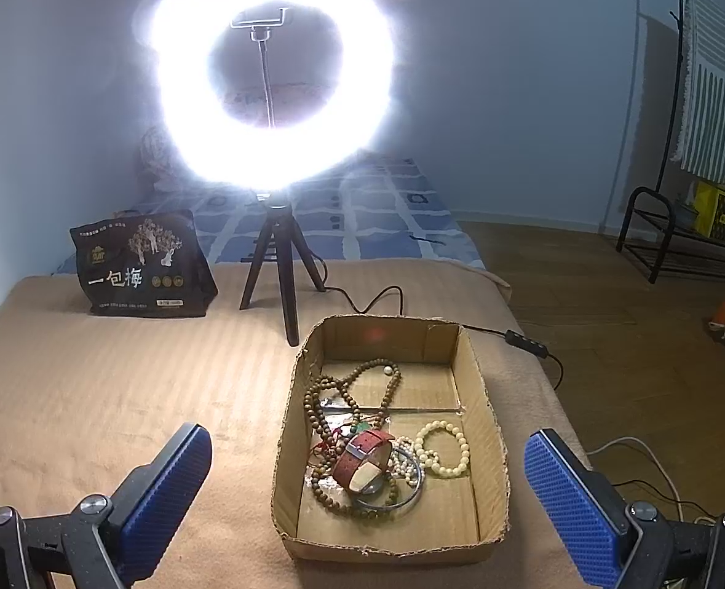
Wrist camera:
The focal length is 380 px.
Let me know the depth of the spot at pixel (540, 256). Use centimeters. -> About 153.9 centimeters.
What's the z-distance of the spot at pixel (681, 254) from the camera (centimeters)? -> Roughly 163.6 centimeters.
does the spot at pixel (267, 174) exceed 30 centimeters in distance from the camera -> Yes
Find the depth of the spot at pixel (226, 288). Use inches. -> Depth: 23.8 inches.
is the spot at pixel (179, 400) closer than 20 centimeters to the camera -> No
